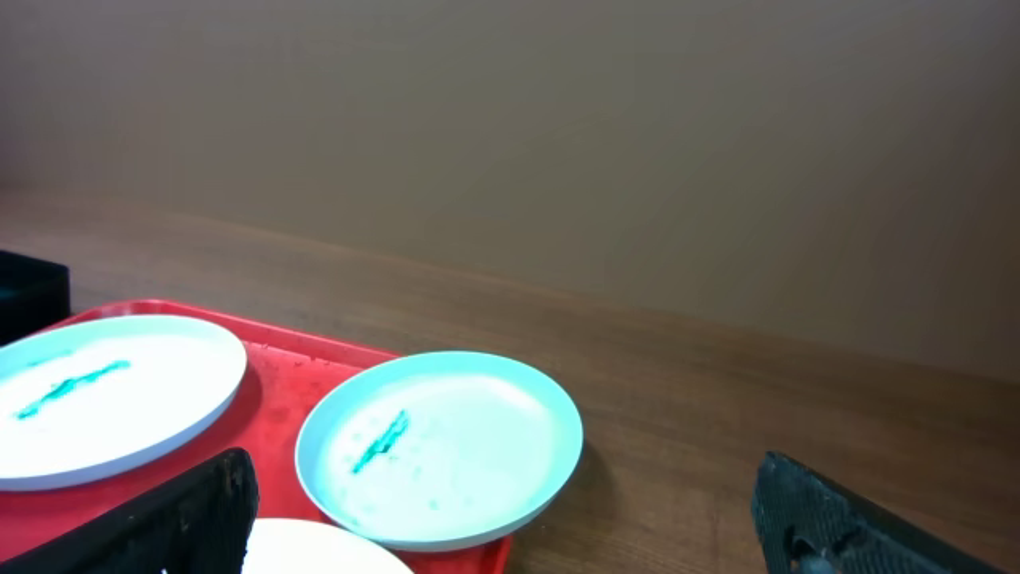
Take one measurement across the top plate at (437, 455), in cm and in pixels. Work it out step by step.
Real size ≈ 17.7 cm
Edge pixels: (300, 479), (580, 423)
Apparent size = sqrt((580 - 300)^2 + (479 - 423)^2) = 286 px
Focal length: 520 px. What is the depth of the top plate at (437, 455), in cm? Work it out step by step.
Depth = focal length * real size / apparent size = 520 * 17.7 / 286 = 32.2 cm
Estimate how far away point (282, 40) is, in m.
0.608
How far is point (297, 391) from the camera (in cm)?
40.1
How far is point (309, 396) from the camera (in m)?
0.396
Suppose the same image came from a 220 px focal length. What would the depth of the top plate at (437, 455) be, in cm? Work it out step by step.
Depth = focal length * real size / apparent size = 220 * 17.7 / 286 = 13.6 cm
